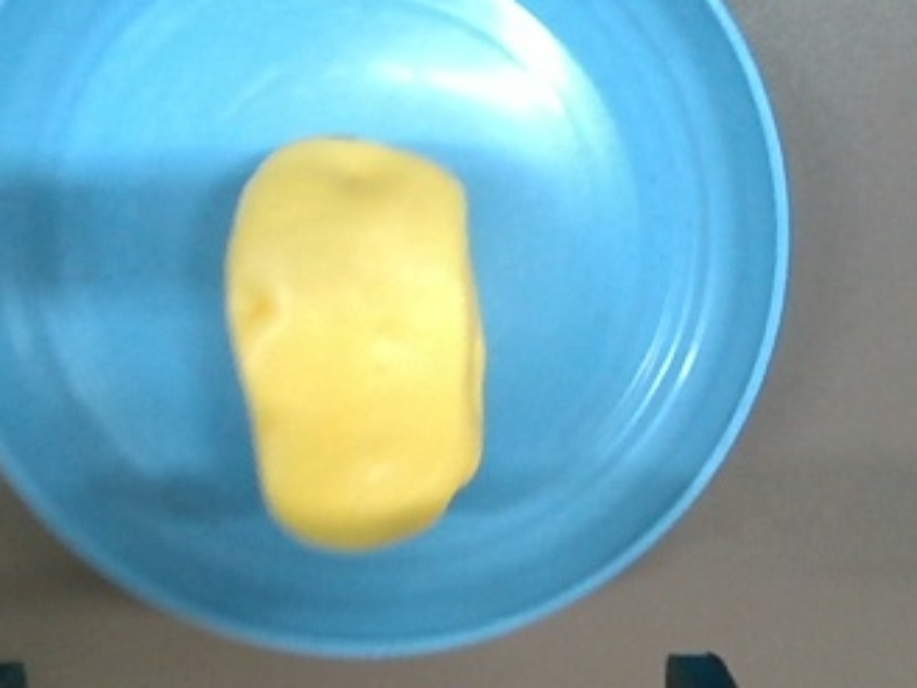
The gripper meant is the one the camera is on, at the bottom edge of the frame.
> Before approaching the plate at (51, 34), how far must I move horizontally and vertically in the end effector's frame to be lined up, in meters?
0.073 meters left, 0.108 meters up
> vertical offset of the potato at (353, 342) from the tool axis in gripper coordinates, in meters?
0.042 meters up
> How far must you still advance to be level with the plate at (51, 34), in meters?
approximately 0.098 meters
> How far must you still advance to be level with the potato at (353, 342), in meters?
approximately 0.063 meters
